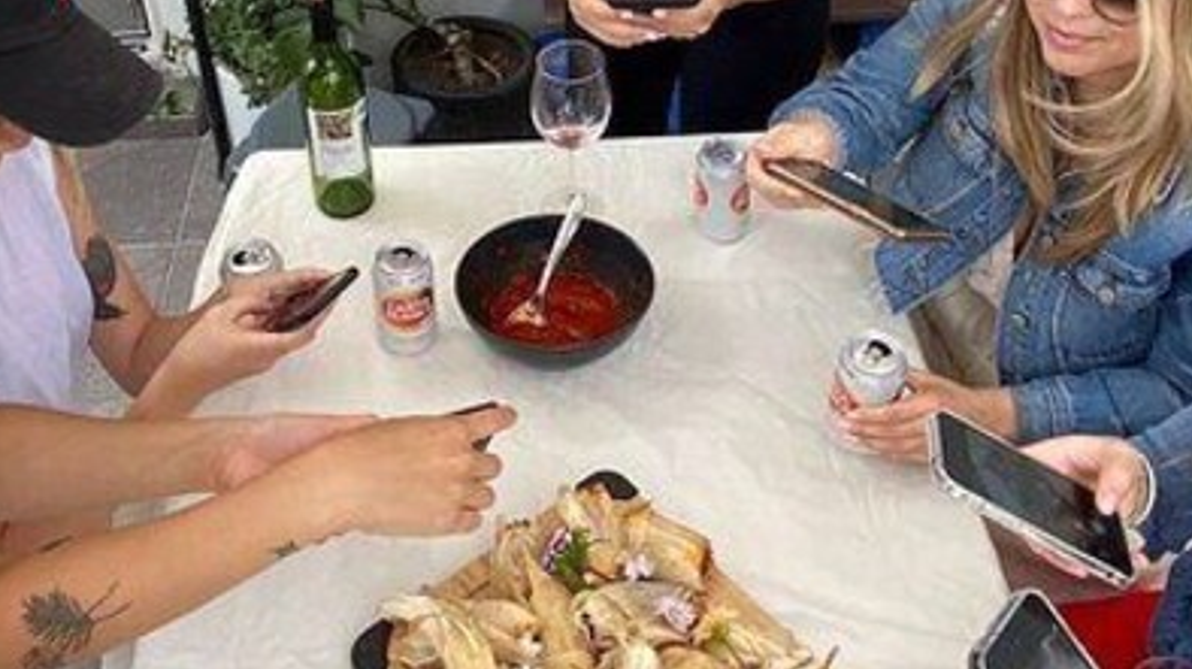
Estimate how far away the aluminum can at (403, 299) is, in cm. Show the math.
Opposite edges: (401, 242), (406, 354)
True span ≈ 13.1 cm
Apparent span = sqrt((406 - 401)^2 + (354 - 242)^2) = 112 px
Focal length ≈ 1410 px
Distance = focal length * true span / apparent span = 1410 * 13.1 / 112 = 164.9 cm
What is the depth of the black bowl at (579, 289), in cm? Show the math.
Opposite edges: (454, 291), (655, 291)
True span ≈ 24.7 cm
Apparent span = 655 - 454 = 201 px
Distance = focal length * true span / apparent span = 1410 * 24.7 / 201 = 173.3 cm
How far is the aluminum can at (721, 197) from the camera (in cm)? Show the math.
Opposite edges: (719, 137), (724, 244)
True span ≈ 14.0 cm
Apparent span = sqrt((724 - 719)^2 + (244 - 137)^2) = 107 px
Distance = focal length * true span / apparent span = 1410 * 14.0 / 107 = 184.5 cm
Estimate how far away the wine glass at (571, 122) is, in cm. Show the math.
Opposite edges: (564, 36), (564, 209)
True span ≈ 21.9 cm
Apparent span = 209 - 36 = 173 px
Distance = focal length * true span / apparent span = 1410 * 21.9 / 173 = 178.5 cm
